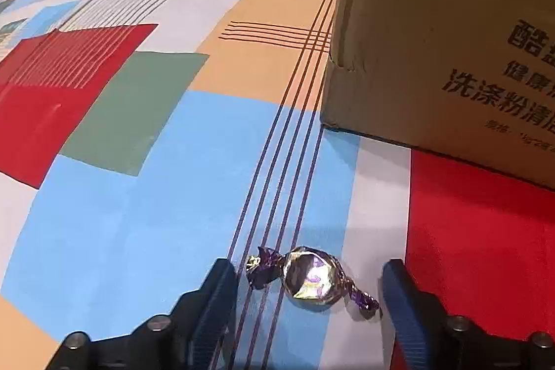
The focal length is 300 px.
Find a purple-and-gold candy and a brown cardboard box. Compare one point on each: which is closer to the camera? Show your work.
Purple-and-gold candy: at (313, 275), depth ~ 11.5 cm
Brown cardboard box: at (499, 35), depth ~ 8.9 cm
Compare the depths: 8.9 < 11.5
Closer to the camera: brown cardboard box
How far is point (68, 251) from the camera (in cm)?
12.1
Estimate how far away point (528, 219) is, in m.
0.151
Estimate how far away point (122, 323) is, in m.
0.109
